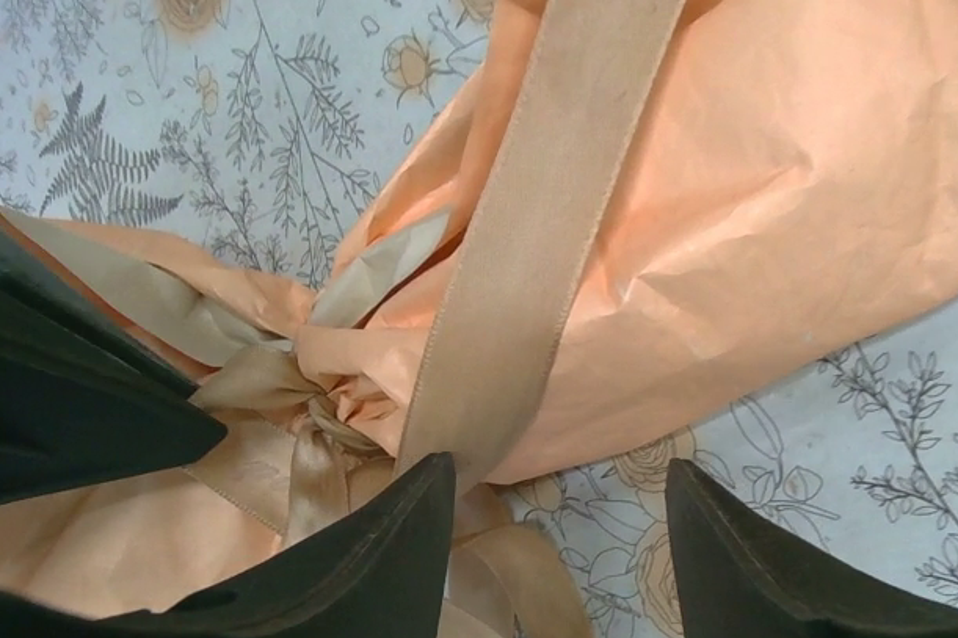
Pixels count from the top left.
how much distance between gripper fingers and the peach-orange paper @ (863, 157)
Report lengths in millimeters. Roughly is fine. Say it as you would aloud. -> eighty-seven millimetres
